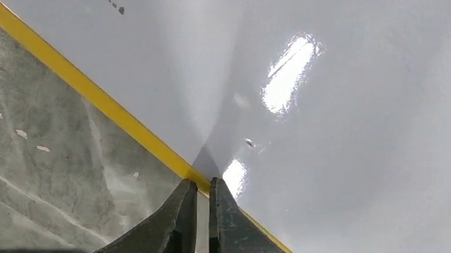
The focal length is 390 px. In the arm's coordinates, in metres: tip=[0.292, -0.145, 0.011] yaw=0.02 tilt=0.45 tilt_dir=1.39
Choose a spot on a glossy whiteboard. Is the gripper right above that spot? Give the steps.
Glossy whiteboard: at (355, 62)
Where the gripper would land: (202, 178)
Error right in the picture ≈ 0.054 m
Error up in the picture ≈ 0.046 m
Picture right, in the arm's axes = (cos(yaw), sin(yaw)) = (cos(0.02), sin(0.02)) = (1.000, 0.020)
Picture up, in the arm's axes = (-sin(yaw), cos(yaw)) = (-0.020, 1.000)
Move = error right × picture right + error up × picture up = 0.054 × (1.000, 0.020) + 0.046 × (-0.020, 1.000) = (0.053, 0.047) m
Goal = tip + move = (0.292, -0.145) + (0.053, 0.047) = (0.345, -0.098) m
Distance to move = √(0.053² + 0.047²) = 0.071 m
Lined up (within 0.02 m)? 0.071 ≥ 0.02, so no
